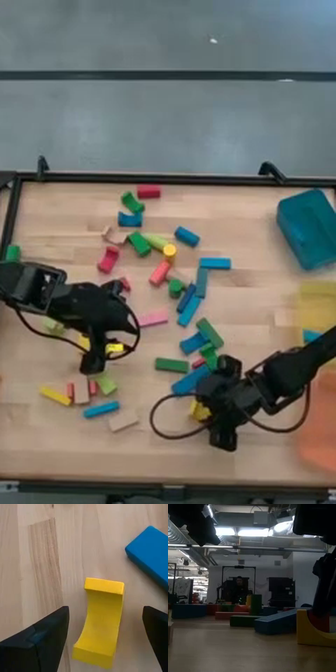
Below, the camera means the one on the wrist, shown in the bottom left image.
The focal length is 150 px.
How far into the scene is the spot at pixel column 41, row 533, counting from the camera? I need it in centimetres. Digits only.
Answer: 17.1
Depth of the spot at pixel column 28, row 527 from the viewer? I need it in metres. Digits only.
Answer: 0.177
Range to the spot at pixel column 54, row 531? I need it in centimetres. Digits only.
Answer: 16.6
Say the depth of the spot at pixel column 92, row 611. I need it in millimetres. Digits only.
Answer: 123
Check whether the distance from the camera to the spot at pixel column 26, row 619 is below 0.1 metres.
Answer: No.
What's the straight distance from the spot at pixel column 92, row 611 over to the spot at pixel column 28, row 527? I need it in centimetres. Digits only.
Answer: 12.6
